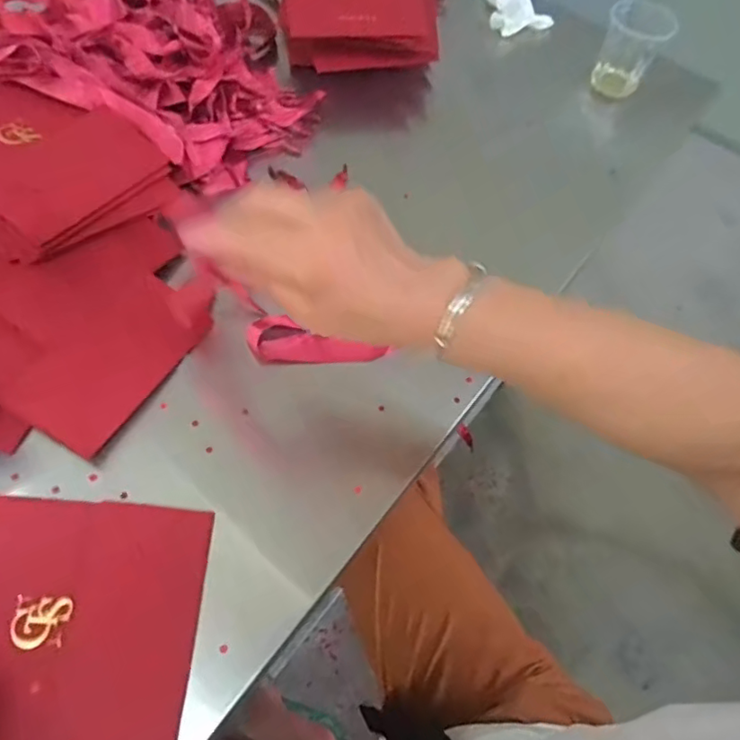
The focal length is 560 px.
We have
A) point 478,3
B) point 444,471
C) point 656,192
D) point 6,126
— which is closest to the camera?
point 6,126

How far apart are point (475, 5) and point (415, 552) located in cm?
67.0

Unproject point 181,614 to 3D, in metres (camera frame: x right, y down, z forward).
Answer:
(-0.116, 0.152, 0.351)

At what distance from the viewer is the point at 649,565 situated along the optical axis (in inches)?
44.47

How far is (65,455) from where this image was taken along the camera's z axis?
0.392 m

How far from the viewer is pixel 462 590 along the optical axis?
0.517 metres

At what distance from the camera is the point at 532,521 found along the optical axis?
1216mm

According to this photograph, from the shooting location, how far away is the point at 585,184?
2.165ft

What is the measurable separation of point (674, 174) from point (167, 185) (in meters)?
1.658

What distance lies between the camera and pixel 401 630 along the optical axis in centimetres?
50.7

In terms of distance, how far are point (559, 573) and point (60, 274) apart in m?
1.103

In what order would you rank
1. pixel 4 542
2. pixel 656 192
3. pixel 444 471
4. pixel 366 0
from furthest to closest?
pixel 656 192 → pixel 444 471 → pixel 366 0 → pixel 4 542

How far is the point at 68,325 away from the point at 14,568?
16.8 cm

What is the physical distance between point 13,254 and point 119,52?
237mm

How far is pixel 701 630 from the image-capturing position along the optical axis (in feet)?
3.502

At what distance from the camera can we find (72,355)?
0.406 meters

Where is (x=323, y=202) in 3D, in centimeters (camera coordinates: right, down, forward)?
(-2.3, -8.4, 28.1)

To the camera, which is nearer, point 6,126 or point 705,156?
point 6,126

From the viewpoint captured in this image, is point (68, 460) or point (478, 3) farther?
point (478, 3)

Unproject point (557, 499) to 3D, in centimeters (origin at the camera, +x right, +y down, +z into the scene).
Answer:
(39.7, 27.5, 120.5)

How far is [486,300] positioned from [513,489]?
998 millimetres

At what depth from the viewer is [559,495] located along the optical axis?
3.952 ft

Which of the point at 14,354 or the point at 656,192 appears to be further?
the point at 656,192
